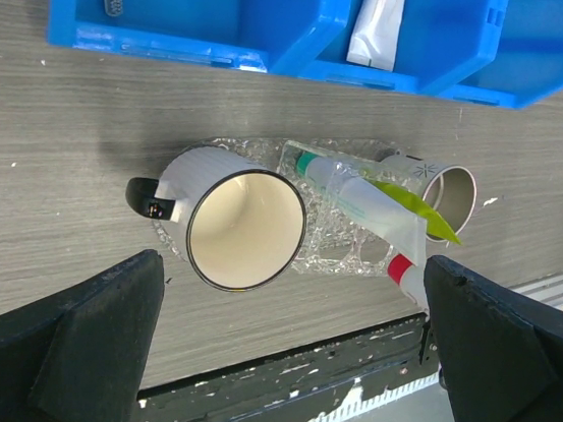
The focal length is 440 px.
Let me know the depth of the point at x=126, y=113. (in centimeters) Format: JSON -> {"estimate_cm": 33.5}
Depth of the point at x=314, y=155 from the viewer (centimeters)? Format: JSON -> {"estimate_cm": 38.9}
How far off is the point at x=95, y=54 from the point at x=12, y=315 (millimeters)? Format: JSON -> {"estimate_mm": 268}
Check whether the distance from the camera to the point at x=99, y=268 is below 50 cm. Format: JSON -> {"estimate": true}
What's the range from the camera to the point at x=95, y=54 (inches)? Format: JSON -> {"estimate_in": 12.3}
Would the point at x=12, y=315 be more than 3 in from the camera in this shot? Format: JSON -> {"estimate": true}
